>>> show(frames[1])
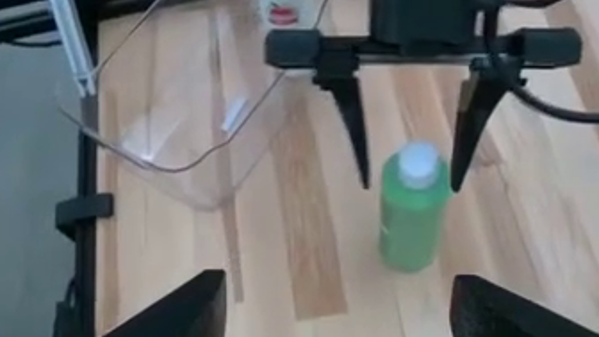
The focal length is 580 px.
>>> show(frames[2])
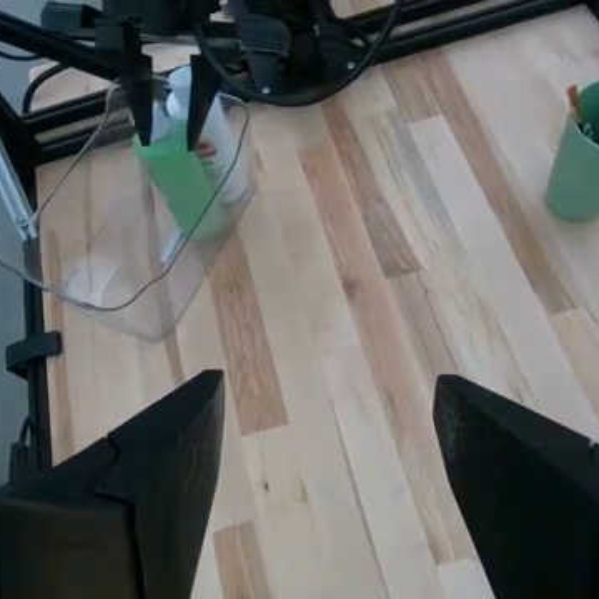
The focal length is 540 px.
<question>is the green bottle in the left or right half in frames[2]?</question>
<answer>left</answer>
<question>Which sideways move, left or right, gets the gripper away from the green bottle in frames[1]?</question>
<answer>left</answer>
